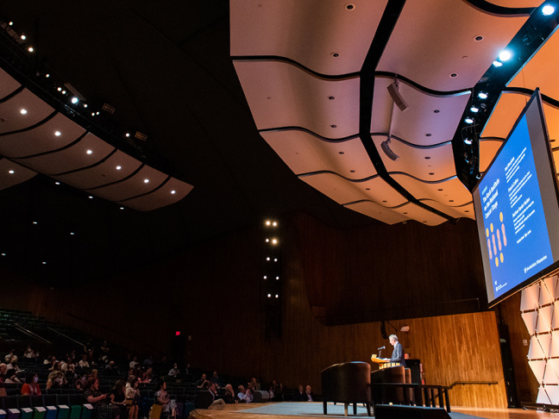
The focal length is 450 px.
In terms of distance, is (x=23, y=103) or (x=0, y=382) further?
(x=23, y=103)

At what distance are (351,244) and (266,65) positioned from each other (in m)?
9.74

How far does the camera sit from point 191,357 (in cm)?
1623

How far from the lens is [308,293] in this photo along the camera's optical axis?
13900 millimetres

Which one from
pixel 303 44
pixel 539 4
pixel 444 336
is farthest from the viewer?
pixel 444 336

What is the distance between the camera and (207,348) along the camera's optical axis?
52.1ft

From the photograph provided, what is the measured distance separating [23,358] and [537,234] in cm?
1279

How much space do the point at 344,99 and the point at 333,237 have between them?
8958 mm

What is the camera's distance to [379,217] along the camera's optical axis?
12.6m

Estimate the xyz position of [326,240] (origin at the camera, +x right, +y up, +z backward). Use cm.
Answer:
(154, -104, -1496)

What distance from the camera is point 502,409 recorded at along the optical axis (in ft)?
30.5

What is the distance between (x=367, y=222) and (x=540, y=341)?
22.9 feet

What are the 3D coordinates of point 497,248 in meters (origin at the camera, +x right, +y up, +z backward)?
(2.50, -0.45, -5.31)

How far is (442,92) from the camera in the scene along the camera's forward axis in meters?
6.28

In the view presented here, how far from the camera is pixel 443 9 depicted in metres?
4.82

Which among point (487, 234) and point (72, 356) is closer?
point (487, 234)

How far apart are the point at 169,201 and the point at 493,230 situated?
10342 millimetres

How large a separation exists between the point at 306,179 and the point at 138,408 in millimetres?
5500

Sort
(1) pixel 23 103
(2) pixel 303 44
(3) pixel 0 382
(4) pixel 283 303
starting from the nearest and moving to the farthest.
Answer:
(2) pixel 303 44, (3) pixel 0 382, (1) pixel 23 103, (4) pixel 283 303

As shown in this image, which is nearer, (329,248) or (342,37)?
(342,37)

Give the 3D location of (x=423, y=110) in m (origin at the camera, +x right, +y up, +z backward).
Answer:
(2.11, 1.45, -6.73)

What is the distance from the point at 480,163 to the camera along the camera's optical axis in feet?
27.3

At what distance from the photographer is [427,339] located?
37.4 ft
